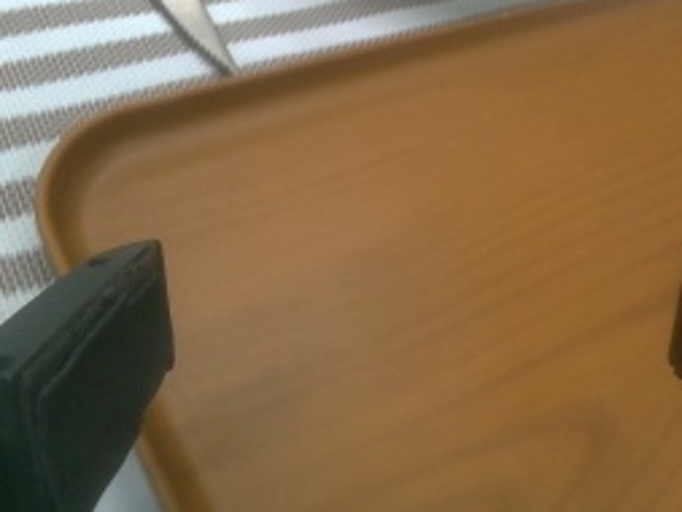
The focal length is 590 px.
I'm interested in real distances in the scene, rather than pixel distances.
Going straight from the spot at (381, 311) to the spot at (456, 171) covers 0.063 m.
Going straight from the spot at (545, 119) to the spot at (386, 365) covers 0.126 m.
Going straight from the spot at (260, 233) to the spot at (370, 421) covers 0.061 m.
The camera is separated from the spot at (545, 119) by 0.226 m.
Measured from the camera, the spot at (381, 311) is 0.169 m away.
